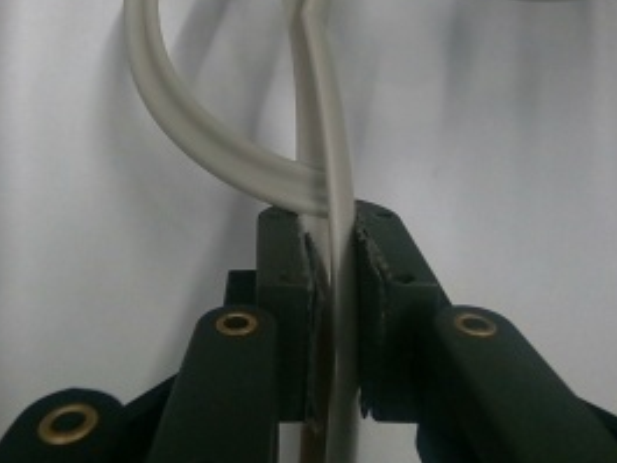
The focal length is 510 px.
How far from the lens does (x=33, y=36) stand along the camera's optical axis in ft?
0.513

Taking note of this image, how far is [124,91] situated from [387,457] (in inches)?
4.86

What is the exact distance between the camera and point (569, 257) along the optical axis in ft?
0.469

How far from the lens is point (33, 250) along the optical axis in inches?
5.04

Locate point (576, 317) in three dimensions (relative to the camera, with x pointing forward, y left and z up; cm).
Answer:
(13.6, -6.9, -2.2)

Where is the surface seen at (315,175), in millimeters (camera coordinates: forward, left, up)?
(89, -1, 10)

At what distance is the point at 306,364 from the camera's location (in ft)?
0.243

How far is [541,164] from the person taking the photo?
6.08 inches

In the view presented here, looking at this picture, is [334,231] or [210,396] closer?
[210,396]

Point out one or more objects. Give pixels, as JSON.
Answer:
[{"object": "hanger", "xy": [185, 129]}]

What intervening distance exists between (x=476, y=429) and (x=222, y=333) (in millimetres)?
32

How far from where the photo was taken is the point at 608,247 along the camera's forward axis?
0.145 meters

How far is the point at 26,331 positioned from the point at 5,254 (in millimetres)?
22

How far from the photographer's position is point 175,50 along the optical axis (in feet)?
0.520

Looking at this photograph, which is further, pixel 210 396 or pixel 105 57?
pixel 105 57

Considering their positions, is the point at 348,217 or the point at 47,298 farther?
the point at 47,298

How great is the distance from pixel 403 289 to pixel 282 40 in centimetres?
11.9

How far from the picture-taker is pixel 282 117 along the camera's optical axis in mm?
152
